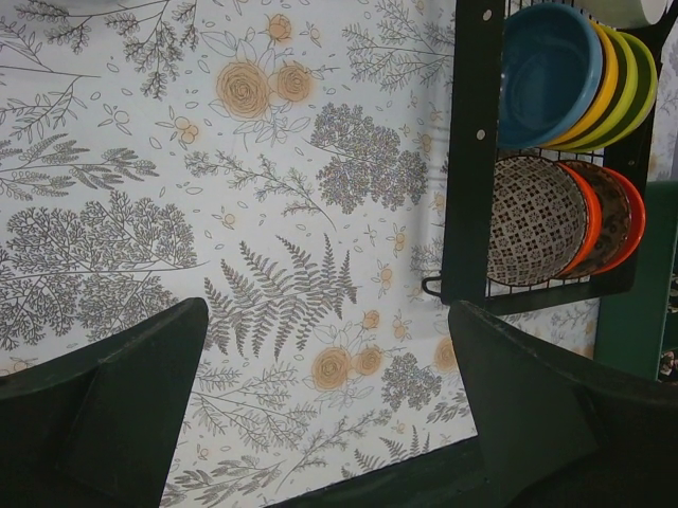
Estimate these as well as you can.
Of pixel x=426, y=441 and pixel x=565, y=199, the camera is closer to pixel x=565, y=199.
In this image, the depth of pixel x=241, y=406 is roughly 0.326 m.
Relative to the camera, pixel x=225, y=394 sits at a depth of 0.317 m.
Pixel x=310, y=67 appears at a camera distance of 0.321 m.
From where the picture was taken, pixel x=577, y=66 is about 0.337 m away.
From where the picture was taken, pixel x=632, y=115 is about 0.371 m away.
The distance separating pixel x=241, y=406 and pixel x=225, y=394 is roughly 0.018 m.
